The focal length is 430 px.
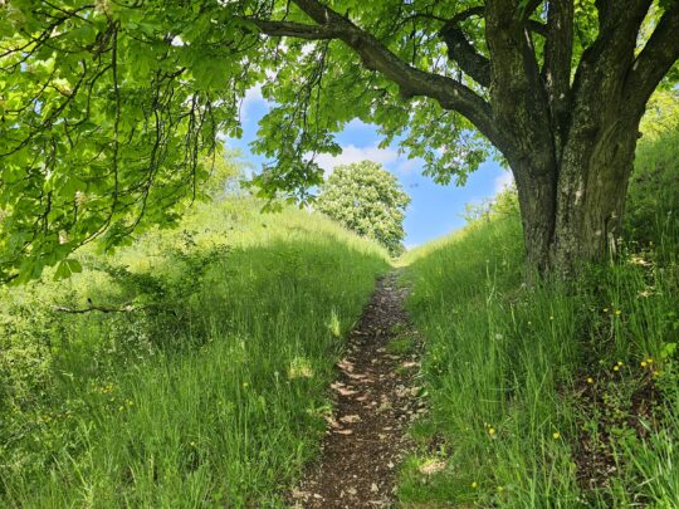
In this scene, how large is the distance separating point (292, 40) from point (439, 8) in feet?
8.31

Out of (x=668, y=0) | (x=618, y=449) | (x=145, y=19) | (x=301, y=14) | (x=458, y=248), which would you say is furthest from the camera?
(x=458, y=248)

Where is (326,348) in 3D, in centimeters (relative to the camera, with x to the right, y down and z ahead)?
(-19, 139, 638)

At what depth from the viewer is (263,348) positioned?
5.73m

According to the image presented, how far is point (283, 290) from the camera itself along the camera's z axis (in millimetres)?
7951

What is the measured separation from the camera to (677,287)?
403cm

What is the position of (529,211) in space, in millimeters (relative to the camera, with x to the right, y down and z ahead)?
(2348, -526, 5323)

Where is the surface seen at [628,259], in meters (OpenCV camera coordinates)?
(3.14, 0.06, 4.69)

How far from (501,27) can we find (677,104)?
1347 centimetres

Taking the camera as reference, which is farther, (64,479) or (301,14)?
(301,14)

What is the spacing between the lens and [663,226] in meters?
5.40

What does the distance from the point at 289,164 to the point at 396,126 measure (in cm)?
276

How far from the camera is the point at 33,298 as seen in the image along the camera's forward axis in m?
6.76

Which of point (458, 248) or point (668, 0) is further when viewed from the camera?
point (458, 248)

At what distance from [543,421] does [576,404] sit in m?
0.42

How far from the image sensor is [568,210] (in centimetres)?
491

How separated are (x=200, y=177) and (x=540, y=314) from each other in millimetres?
4383

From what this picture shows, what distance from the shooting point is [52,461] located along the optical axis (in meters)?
4.22

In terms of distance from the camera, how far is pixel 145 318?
649 cm

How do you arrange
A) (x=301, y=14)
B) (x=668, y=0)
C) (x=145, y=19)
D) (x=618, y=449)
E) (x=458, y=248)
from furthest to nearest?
(x=458, y=248) → (x=301, y=14) → (x=668, y=0) → (x=145, y=19) → (x=618, y=449)

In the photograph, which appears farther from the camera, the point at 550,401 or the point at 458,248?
the point at 458,248

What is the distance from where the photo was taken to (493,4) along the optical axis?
192 inches

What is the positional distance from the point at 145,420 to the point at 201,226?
11217mm
